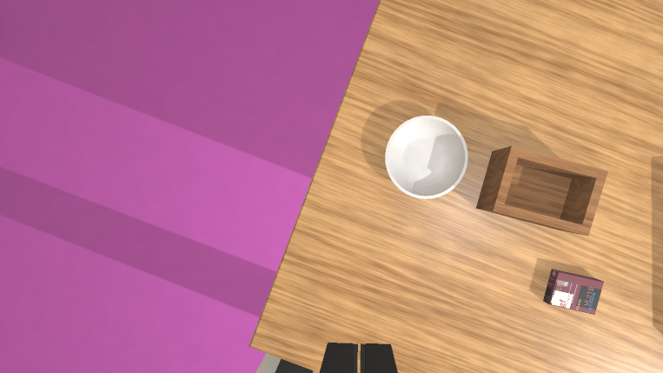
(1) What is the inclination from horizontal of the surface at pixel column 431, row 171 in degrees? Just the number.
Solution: 0
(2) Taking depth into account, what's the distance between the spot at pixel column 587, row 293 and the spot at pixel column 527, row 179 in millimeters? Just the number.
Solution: 136
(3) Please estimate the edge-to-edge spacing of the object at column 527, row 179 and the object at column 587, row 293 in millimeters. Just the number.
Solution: 42
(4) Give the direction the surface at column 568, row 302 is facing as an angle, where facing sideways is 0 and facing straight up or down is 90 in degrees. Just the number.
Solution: 90
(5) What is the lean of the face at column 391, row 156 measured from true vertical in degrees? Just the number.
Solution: 44
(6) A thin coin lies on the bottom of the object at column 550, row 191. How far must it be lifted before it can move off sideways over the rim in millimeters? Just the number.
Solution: 35
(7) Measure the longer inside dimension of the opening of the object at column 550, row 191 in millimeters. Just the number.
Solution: 77
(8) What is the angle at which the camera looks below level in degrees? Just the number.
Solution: 86
